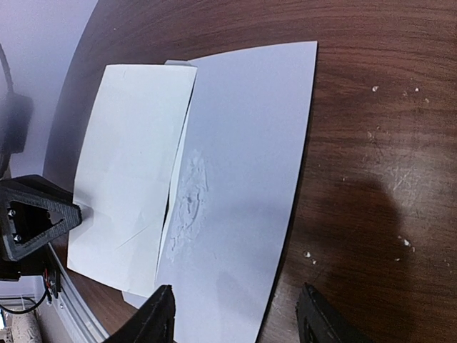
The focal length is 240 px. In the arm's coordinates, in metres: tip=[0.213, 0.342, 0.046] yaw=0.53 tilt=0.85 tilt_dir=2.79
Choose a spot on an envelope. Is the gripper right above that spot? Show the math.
Envelope: pixel (243, 158)
Going straight down, the gripper lands at: (274, 281)
Gap right in the image: about -0.017 m
Gap up in the image: about 0.070 m
Image right, in the arm's axes = (cos(yaw), sin(yaw)) = (cos(0.53), sin(0.53)) = (0.863, 0.506)
Image up, in the arm's axes = (-sin(yaw), cos(yaw)) = (-0.506, 0.863)
Move = gap right * image right + gap up * image up = -0.017 * (0.863, 0.506) + 0.070 * (-0.506, 0.863) = (-0.050, 0.052) m
Goal = tip + move = (0.213, 0.342) + (-0.050, 0.052) = (0.163, 0.394) m
Length of the move = sqrt((-0.050)^2 + 0.052^2) = 0.072 m
Lined up (within 0.02 m)? 0.072 >= 0.02, so no
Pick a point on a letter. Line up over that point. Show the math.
Letter: pixel (132, 179)
Going straight down, the gripper lands at: (274, 281)
Gap right in the image: about -0.105 m
Gap up in the image: about 0.065 m
Image right, in the arm's axes = (cos(yaw), sin(yaw)) = (cos(0.53), sin(0.53)) = (0.863, 0.506)
Image up, in the arm's axes = (-sin(yaw), cos(yaw)) = (-0.506, 0.863)
Move = gap right * image right + gap up * image up = -0.105 * (0.863, 0.506) + 0.065 * (-0.506, 0.863) = (-0.124, 0.003) m
Goal = tip + move = (0.213, 0.342) + (-0.124, 0.003) = (0.089, 0.345) m
Length of the move = sqrt((-0.124)^2 + 0.003^2) = 0.124 m
Already lined up (within 0.02 m)? 0.124 >= 0.02, so no
